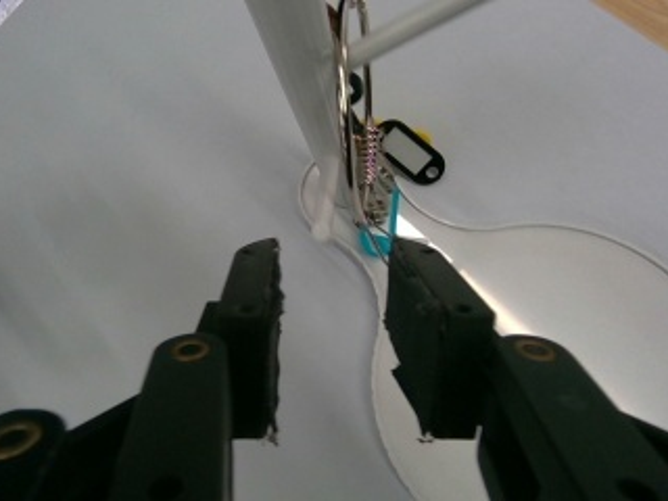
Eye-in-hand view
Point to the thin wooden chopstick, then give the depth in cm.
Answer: Not in the image.
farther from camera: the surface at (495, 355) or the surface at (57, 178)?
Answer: The surface at (57, 178).
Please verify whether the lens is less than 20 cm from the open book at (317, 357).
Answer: Not found.
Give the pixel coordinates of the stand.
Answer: (297, 94)
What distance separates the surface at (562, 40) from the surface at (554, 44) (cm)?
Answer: 0.5 cm.
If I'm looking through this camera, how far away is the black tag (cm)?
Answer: 27.8 cm.
